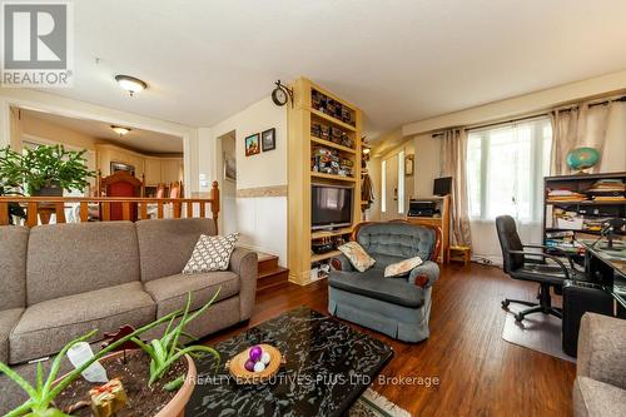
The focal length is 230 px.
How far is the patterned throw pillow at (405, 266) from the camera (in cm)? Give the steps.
Endpoints: (383, 274), (423, 261)
Real size ≈ 35.4 cm
Apparent size = √((423 − 383)² + (274 − 261)²) = 42 px
Distance from the camera = focal length × real size / apparent size = 230 × 35.4 / 42 = 193.9 cm
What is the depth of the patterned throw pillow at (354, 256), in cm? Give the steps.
Endpoints: (344, 243), (369, 268)
Real size ≈ 34.0 cm
Apparent size = √((369 − 344)² + (268 − 243)²) = 35 px
Distance from the camera = focal length × real size / apparent size = 230 × 34.0 / 35 = 223.4 cm
